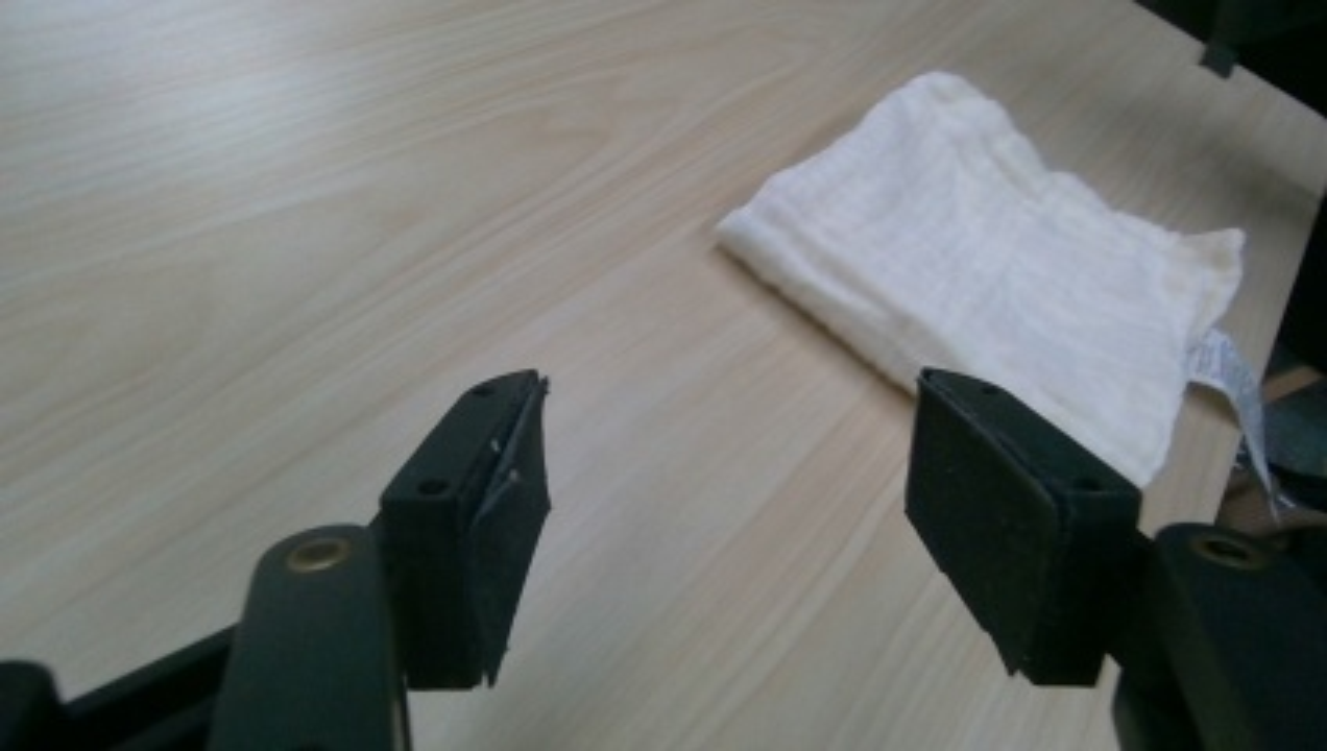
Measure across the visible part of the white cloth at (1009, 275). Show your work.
Real size ≈ 13.9 cm
Edges: (804, 162), (1186, 372)
Size in the image = sqrt((1186 - 804)^2 + (372 - 162)^2) = 436 px
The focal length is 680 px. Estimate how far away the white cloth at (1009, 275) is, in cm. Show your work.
Distance from the camera = focal length * real size / size in the image = 680 * 13.9 / 436 = 21.7 cm
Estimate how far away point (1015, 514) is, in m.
0.075
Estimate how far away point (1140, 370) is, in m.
0.209
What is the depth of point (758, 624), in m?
0.163
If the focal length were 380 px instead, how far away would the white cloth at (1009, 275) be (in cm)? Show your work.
Distance from the camera = focal length * real size / size in the image = 380 * 13.9 / 436 = 12.1 cm
